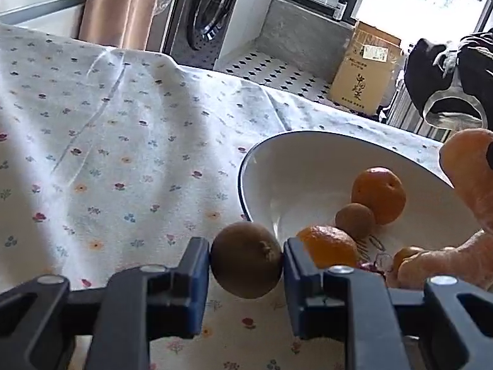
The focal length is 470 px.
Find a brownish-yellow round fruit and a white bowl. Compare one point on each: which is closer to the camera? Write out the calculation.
Brownish-yellow round fruit: at (244, 250), depth: about 13.6 cm
White bowl: at (297, 179), depth: about 33.4 cm
Comparison: 13.6 < 33.4
Answer: brownish-yellow round fruit
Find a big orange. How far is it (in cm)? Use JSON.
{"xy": [377, 188], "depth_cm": 32.7}
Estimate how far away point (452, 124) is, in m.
1.195
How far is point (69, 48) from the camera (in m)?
0.455
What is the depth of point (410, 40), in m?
2.693
